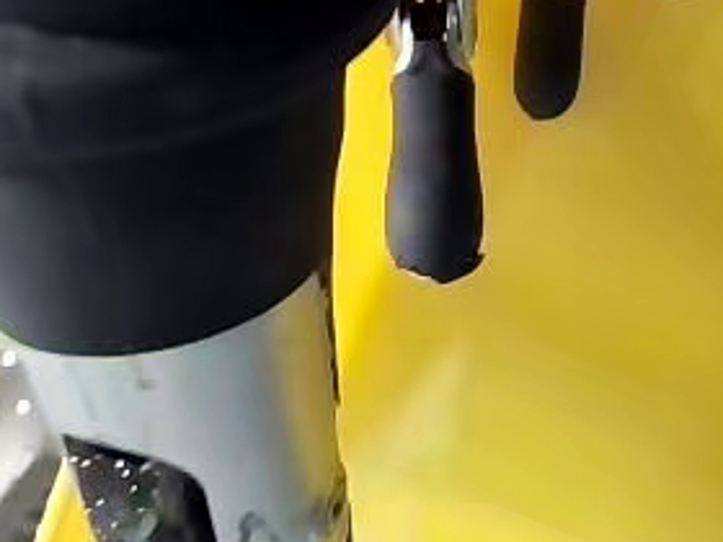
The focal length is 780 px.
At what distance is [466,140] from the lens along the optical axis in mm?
117

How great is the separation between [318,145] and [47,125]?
18mm

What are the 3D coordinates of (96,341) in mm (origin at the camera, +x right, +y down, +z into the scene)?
(-18, 5, 60)

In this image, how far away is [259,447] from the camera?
0.220 ft

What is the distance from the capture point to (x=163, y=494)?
67mm

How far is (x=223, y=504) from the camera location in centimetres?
6.8

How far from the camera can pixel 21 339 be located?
6.1 cm

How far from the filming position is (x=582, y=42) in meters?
0.136

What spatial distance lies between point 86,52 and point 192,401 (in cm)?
2.7

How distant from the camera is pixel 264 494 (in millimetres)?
69

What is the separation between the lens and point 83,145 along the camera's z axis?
0.165 feet

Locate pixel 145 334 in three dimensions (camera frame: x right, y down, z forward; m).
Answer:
(-0.015, 0.004, 0.059)

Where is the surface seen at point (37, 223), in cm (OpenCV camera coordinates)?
(-2.1, -0.3, 5.4)

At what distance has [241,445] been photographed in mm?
66
